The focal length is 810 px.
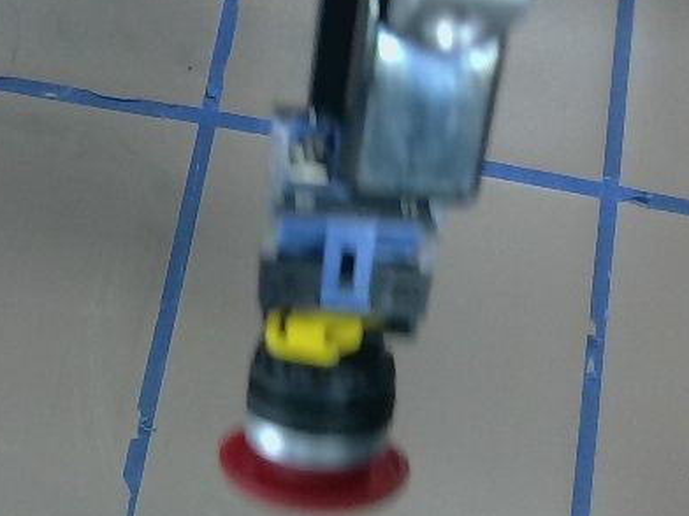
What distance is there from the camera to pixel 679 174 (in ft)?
1.646

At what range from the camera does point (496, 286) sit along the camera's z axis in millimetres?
470

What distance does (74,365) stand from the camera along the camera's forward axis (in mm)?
432

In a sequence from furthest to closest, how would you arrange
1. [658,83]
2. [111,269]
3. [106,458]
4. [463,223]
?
[658,83] > [463,223] > [111,269] > [106,458]

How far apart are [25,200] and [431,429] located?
10.28 inches

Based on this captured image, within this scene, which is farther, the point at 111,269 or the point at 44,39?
the point at 44,39

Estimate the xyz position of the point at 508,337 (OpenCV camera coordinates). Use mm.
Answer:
(92, 45, 462)

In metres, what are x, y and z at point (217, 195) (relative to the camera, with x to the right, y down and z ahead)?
(-0.073, -0.036, 0.468)

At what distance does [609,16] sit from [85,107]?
12.78 inches

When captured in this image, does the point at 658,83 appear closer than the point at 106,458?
No

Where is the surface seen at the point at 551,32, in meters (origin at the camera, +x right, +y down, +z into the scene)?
(0.126, -0.138, 0.521)

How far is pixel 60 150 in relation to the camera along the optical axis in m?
0.466

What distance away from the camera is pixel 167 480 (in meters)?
0.420

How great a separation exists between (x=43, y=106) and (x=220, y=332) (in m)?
0.171

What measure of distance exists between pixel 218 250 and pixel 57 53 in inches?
6.12

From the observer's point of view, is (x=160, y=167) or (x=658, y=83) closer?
(x=160, y=167)

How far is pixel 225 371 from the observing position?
1.443 ft

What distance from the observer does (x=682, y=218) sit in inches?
19.44

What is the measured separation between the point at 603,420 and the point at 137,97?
323mm

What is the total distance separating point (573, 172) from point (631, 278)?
7.0 cm

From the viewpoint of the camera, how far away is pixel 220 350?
44.3 centimetres

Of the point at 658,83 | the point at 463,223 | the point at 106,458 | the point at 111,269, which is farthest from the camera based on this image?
the point at 658,83

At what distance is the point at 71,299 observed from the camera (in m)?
0.442
